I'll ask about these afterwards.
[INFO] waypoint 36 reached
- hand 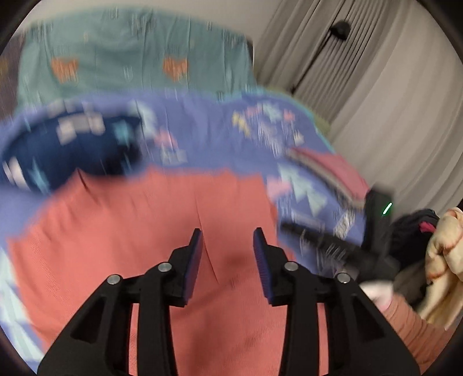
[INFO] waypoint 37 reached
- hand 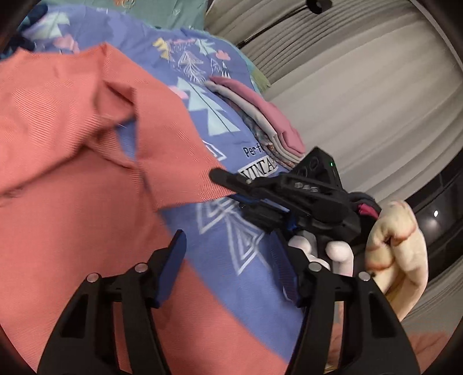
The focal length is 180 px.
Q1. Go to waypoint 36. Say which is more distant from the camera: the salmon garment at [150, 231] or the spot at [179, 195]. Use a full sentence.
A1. Given the salmon garment at [150, 231] and the spot at [179, 195], the farther one from the lens is the spot at [179, 195].

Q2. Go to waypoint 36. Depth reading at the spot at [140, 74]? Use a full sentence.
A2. The image puts the spot at [140, 74] at a depth of 64.6 centimetres.

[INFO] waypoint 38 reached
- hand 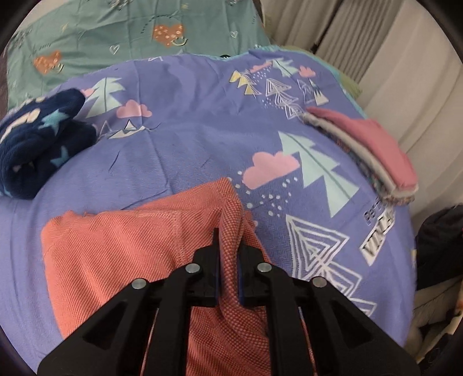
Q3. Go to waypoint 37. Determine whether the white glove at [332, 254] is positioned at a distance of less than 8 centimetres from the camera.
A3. no

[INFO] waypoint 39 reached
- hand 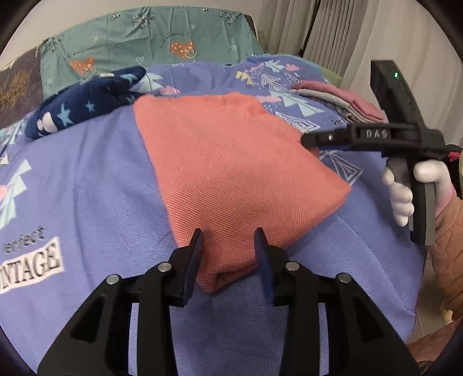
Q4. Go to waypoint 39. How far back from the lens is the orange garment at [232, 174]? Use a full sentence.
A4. The orange garment at [232, 174] is at a depth of 14.8 centimetres.

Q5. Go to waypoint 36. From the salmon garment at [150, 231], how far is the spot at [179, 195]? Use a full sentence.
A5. The real-world distance between the salmon garment at [150, 231] and the spot at [179, 195] is approximately 7.6 centimetres.

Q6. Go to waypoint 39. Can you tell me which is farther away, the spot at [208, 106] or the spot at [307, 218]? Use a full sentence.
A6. Seen from the camera, of the spot at [208, 106] and the spot at [307, 218] the further one is the spot at [208, 106].

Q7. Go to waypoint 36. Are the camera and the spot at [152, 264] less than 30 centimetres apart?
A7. yes

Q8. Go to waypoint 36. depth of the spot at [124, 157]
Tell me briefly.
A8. The scene depth at the spot at [124, 157] is 27.5 centimetres.

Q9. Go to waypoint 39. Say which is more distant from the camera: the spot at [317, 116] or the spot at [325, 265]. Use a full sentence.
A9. Of the two, the spot at [317, 116] and the spot at [325, 265], the farther is the spot at [317, 116].

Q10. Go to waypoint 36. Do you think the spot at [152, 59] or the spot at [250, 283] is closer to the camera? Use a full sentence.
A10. Of the spot at [152, 59] and the spot at [250, 283], the lower depth value goes to the spot at [250, 283].

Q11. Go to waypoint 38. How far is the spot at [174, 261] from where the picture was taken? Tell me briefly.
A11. The depth of the spot at [174, 261] is 11.8 centimetres.

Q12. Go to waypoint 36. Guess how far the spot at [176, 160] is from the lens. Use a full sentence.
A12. From the lens, the spot at [176, 160] is about 43.3 centimetres away.

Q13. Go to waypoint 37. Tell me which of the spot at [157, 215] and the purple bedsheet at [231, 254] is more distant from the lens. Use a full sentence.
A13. When the spot at [157, 215] and the purple bedsheet at [231, 254] are compared by camera distance, the farther is the purple bedsheet at [231, 254].

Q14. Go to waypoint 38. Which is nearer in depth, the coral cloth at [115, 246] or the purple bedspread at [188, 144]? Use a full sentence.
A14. In the comparison between the coral cloth at [115, 246] and the purple bedspread at [188, 144], the closer to the camera is the coral cloth.

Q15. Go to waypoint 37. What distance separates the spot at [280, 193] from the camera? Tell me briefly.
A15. The spot at [280, 193] is at a depth of 15.9 centimetres.

